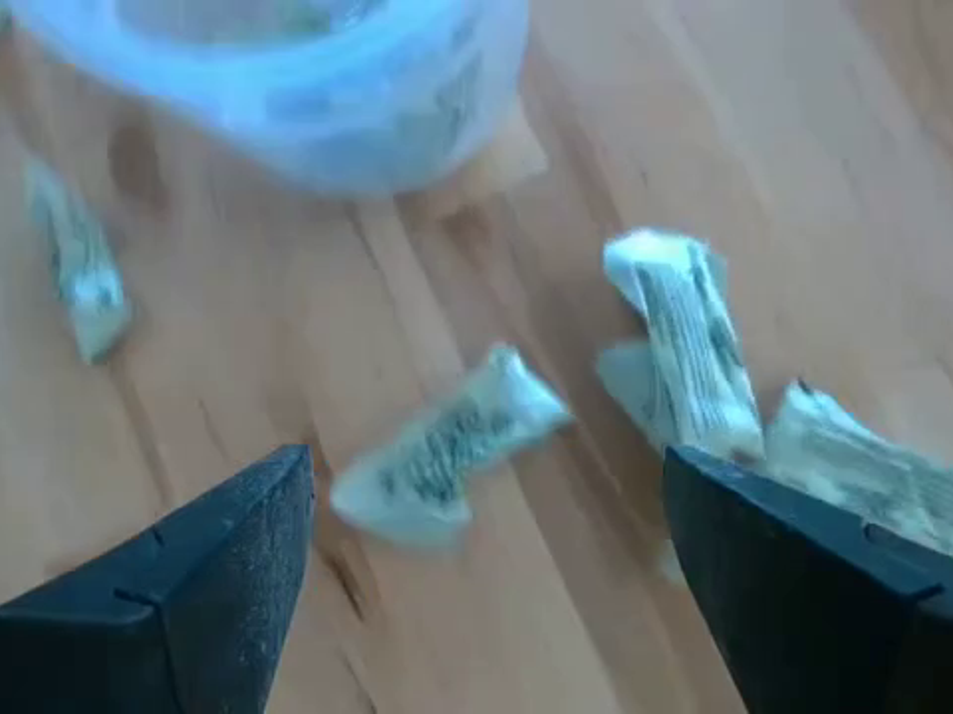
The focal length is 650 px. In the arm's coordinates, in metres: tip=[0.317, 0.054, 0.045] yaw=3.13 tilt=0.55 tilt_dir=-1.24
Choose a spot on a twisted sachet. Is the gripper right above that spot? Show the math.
Twisted sachet: pixel (445, 447)
Going straight down, the gripper lands at: (521, 465)
Gap right in the image: about -0.019 m
Gap up in the image: about 0.005 m
Image right, in the arm's axes = (cos(yaw), sin(yaw)) = (cos(3.13), sin(3.13)) = (-1.000, 0.012)
Image up, in the arm's axes = (-sin(yaw), cos(yaw)) = (-0.012, -1.000)
Move = gap right * image right + gap up * image up = -0.019 * (-1.000, 0.012) + 0.005 * (-0.012, -1.000) = (0.019, -0.005) m
Goal = tip + move = (0.317, 0.054) + (0.019, -0.005) = (0.336, 0.049) m
Length of the move = sqrt(0.019^2 + (-0.005)^2) = 0.01965 m
Lined up (within 0.02 m)? 0.01965 < 0.02, so yes
